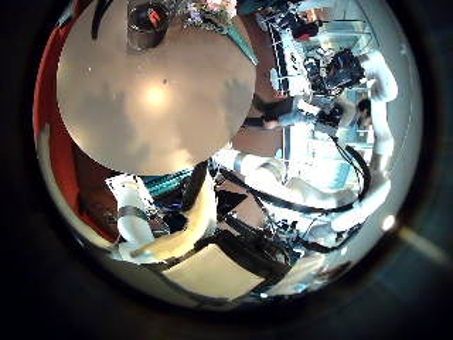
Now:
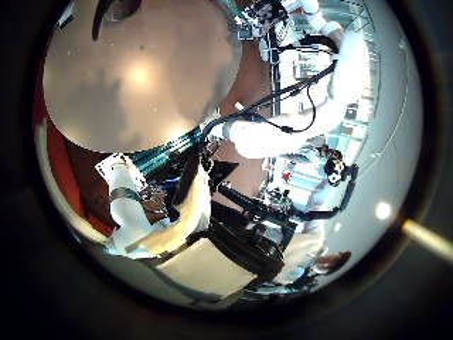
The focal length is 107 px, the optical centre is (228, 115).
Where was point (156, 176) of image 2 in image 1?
[164, 199]
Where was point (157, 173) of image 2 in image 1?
[166, 197]
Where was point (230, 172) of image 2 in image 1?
[237, 203]
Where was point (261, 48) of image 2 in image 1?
[271, 78]
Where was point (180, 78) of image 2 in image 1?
[197, 112]
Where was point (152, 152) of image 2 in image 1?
[163, 177]
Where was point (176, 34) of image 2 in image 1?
[196, 71]
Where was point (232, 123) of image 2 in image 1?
[244, 157]
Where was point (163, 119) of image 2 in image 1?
[178, 149]
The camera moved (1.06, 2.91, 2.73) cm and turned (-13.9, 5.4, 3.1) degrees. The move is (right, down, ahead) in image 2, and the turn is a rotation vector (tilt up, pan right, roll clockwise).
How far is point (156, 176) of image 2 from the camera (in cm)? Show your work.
Same point in image 1: (164, 199)
Lens distortion: too large to triangulate
Depth: about 34.2 cm
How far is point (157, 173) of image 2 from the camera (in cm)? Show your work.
Same point in image 1: (166, 197)
Lens distortion: too large to triangulate
Depth: about 34.7 cm
